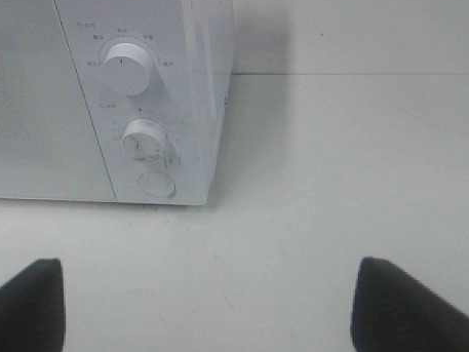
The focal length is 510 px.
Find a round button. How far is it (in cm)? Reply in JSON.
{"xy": [129, 64], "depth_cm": 37.4}
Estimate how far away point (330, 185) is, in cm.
53.4
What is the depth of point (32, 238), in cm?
51.5
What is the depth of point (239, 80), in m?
0.677
